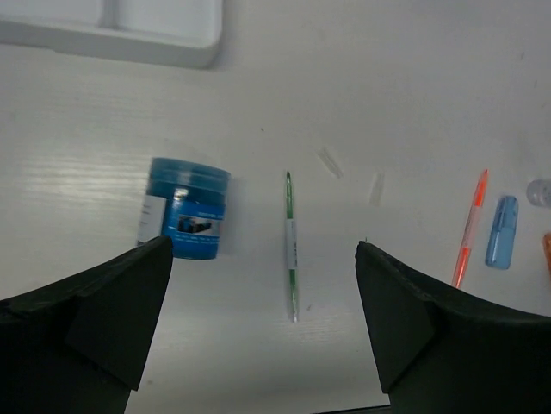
Operator: Find the distance between pixel (466, 145) and pixel (144, 352). Answer in centimeters.
Robot: 38.8 cm
Operator: Estimate the real-world distance between pixel (477, 15) and pixel (150, 205). Answer in centimeters.
Robot: 41.1 cm
Operator: From where this photo was taken, how far away is pixel (334, 348) in centimeters?
Robot: 34.3 cm
Operator: Say the depth of pixel (325, 73). Answer in centimeters.
Robot: 33.6 cm
Operator: Pixel (144, 352) and pixel (150, 205): which of them is farther from the lens?
Robot: pixel (150, 205)
Operator: Can you measure pixel (325, 73) to pixel (334, 348) in centimeters?
Robot: 27.6 cm
Operator: How far away from the viewer does pixel (441, 180) sit in centimeters?
Robot: 37.1 cm
